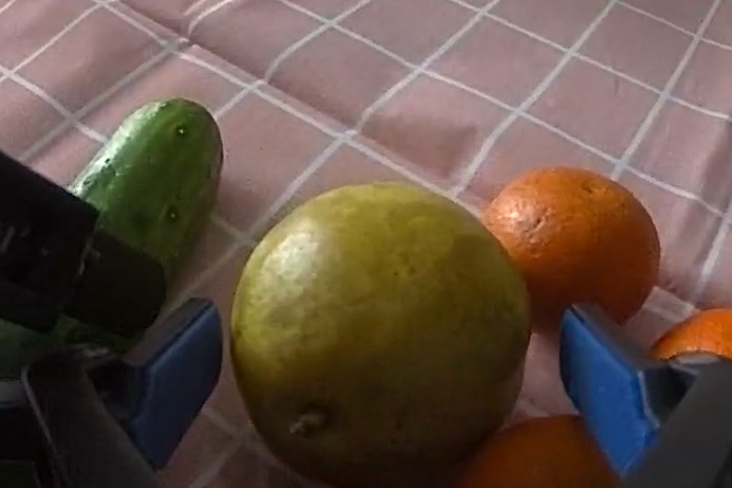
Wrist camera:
Query: Can I get the width of the yellow fruit near [379, 324]? Reply in plain English.
Result: The yellow fruit near [379, 324] has a width of 6.0 centimeters.
Query: hey which is further back, the cucumber or the yellow fruit near [379, 324]
Reply in plain English.
Result: Between the cucumber and the yellow fruit near [379, 324], the one lying at greater depth is the cucumber.
